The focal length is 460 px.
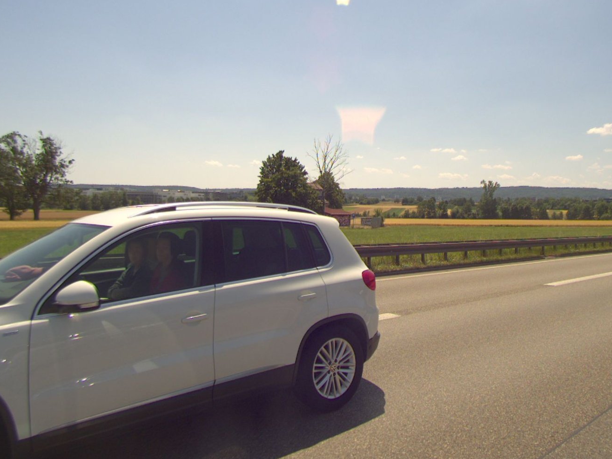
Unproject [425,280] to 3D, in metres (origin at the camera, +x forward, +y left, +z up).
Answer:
(12.04, -3.15, -1.27)

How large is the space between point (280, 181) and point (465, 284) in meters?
69.6

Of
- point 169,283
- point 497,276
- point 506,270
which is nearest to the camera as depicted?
point 169,283

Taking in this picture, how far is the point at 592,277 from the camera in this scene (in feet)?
41.4

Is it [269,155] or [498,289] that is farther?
[269,155]

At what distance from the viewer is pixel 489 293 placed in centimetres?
970

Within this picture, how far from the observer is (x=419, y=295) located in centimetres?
951

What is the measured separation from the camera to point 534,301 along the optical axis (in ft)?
28.6

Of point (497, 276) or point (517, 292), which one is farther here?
point (497, 276)

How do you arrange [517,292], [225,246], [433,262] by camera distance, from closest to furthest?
[225,246]
[517,292]
[433,262]

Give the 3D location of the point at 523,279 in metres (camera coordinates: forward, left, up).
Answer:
(12.11, -5.81, -1.29)

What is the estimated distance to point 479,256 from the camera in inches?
681

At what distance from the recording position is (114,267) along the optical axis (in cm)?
330

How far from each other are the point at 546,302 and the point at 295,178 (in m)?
67.3

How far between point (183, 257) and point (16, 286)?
1.22 meters

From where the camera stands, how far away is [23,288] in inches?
124

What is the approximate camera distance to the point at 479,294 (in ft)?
31.6

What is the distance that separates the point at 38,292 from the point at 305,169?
254ft

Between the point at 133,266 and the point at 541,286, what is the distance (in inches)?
403

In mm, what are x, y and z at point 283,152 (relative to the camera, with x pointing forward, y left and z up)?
(79697, 3803, 12770)

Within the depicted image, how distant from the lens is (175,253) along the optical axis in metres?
3.13

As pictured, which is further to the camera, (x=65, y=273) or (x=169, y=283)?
(x=169, y=283)

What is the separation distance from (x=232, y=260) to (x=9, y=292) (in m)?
1.49
